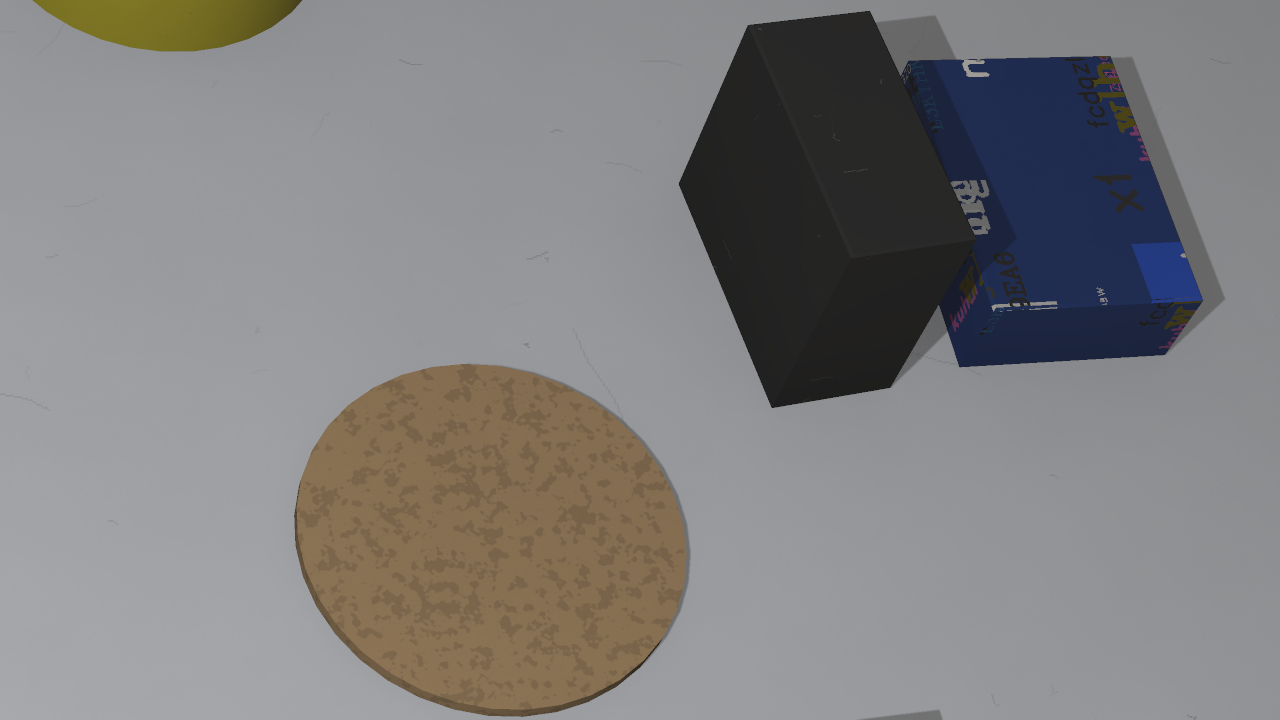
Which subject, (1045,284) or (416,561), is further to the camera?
(1045,284)

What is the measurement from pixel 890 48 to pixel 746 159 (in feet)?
0.38

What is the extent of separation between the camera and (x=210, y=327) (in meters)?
0.82

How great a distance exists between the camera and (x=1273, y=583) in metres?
0.86

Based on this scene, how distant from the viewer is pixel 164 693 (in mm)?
756

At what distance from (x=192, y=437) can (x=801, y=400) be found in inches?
6.74

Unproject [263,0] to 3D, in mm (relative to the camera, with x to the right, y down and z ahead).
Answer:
(-107, -102, 865)

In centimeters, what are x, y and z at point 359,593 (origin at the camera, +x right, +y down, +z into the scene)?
(-7.2, 6.0, 78.1)

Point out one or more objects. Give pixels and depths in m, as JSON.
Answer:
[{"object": "box", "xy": [823, 208], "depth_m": 0.802}]

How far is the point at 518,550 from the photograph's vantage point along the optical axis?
0.80 meters

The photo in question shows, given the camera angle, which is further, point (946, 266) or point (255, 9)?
point (255, 9)

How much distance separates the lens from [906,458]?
85.3 centimetres

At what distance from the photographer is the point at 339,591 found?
780mm

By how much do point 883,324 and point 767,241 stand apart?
3.9 centimetres

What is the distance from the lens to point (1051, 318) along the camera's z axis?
862 millimetres

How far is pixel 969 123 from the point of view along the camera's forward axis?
0.89 meters

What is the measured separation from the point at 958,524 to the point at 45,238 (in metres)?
0.26

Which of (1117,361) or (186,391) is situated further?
(1117,361)
